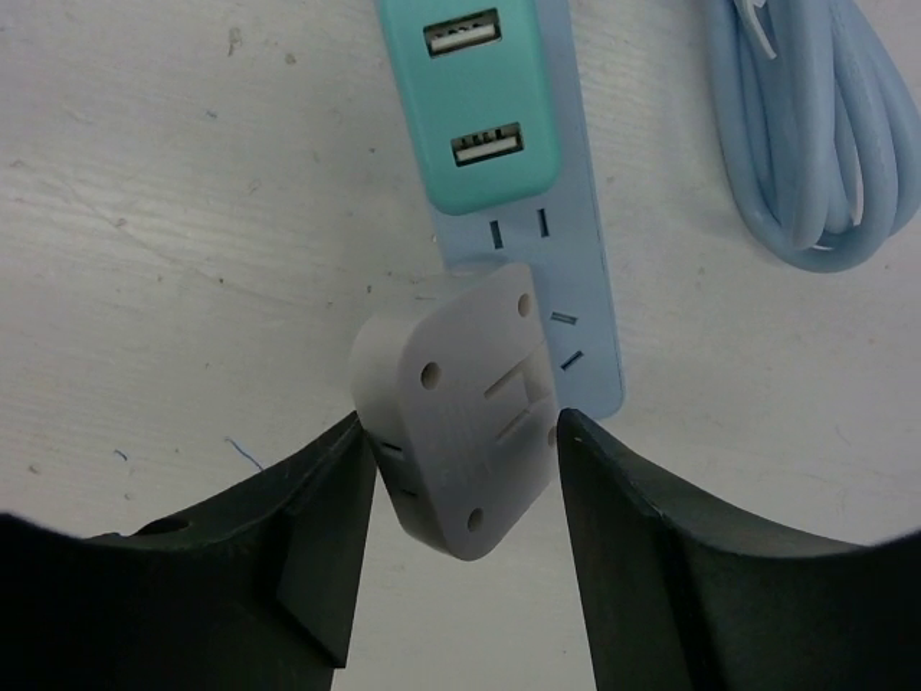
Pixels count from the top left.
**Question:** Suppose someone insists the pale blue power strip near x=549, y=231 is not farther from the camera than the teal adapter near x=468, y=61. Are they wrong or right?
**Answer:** Wrong.

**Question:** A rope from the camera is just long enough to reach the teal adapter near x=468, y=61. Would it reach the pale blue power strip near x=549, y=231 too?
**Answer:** No.

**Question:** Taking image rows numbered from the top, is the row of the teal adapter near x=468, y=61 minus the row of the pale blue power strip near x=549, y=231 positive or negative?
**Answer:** Negative.

